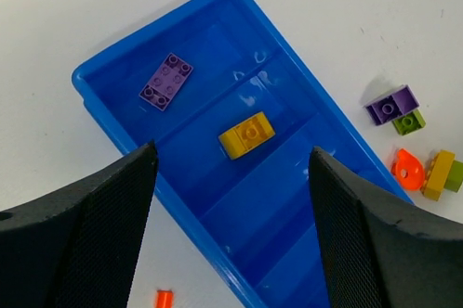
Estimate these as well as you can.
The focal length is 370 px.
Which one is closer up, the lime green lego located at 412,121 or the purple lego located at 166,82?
the purple lego

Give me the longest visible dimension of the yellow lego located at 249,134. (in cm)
6.0 cm

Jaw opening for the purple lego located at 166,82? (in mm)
31 mm

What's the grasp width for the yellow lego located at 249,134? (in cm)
3.2 cm

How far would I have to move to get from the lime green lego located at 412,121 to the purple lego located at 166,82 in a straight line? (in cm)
33.3 cm

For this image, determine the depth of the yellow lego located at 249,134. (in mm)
418 mm

